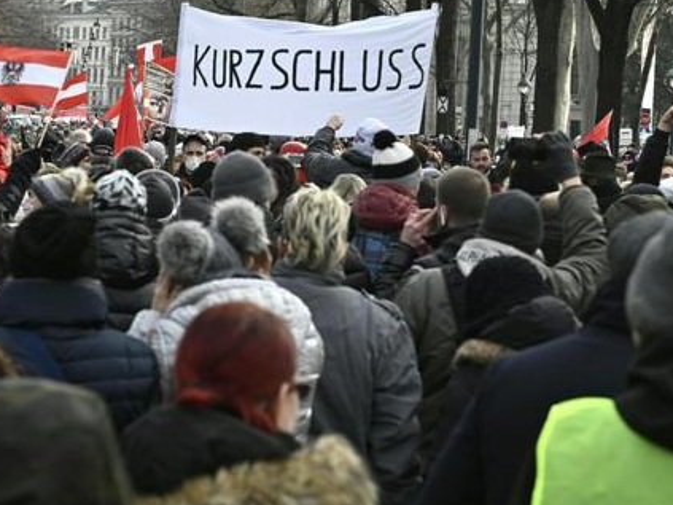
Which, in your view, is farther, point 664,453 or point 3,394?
point 664,453

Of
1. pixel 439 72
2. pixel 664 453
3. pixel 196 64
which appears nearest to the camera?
pixel 664 453

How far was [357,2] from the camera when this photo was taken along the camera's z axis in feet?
152

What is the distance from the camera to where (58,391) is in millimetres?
2711

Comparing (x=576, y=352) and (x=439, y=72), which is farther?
(x=439, y=72)

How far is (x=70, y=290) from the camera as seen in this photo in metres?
5.90

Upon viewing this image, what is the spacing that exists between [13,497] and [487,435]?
2232 mm

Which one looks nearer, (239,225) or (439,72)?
(239,225)

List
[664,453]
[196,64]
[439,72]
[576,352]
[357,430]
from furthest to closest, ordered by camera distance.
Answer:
[439,72]
[196,64]
[357,430]
[576,352]
[664,453]

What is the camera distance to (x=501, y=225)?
7.38 m

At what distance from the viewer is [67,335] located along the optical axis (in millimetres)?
5844

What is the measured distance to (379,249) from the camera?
394 inches

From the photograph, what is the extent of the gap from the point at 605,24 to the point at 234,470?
27228 millimetres

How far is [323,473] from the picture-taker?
3651 millimetres

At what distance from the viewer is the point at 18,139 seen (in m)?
28.9

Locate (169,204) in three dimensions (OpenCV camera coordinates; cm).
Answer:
(-79, -22, 1003)

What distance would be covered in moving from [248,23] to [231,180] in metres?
7.96

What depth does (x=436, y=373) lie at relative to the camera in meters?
7.35

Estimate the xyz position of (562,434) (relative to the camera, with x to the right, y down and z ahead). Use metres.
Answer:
(0.41, 0.33, 3.96)

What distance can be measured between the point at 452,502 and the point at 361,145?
27.1 feet

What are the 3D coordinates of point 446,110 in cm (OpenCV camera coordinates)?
(207, -268, 4062)

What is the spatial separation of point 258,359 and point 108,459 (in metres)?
1.16

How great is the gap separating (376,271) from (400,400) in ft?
9.87
